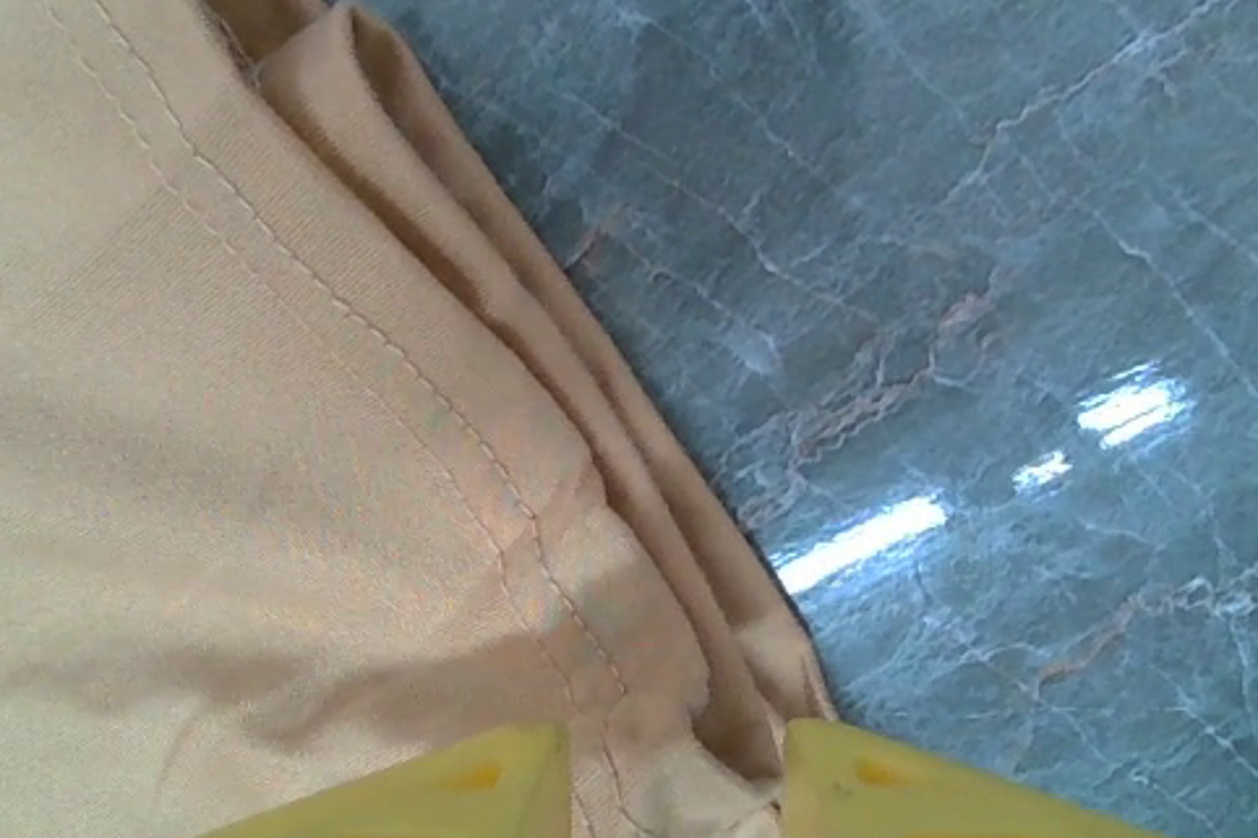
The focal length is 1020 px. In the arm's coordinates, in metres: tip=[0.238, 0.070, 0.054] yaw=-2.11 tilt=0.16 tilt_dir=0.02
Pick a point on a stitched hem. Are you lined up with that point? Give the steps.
Stitched hem: at (612, 627)
Where the gripper would land: (701, 582)
Gap right in the picture ≈ -0.011 m
Gap up in the picture ≈ -0.003 m
Picture right, in the arm's axes = (cos(yaw), sin(yaw)) = (cos(-2.11), sin(-2.11)) = (-0.513, -0.858)
Picture up, in the arm's axes = (-sin(yaw), cos(yaw)) = (0.858, -0.513)
Move = gap right × picture right + gap up × picture up = -0.011 × (-0.513, -0.858) + (-0.003) × (0.858, -0.513) = (0.003, 0.011) m
Goal = tip + move = (0.238, 0.070) + (0.003, 0.011) = (0.241, 0.081) m
Length of the move = √(0.003² + 0.011²) = 0.011 m
Lined up (within 0.02 m)? 0.011 < 0.02, so yes
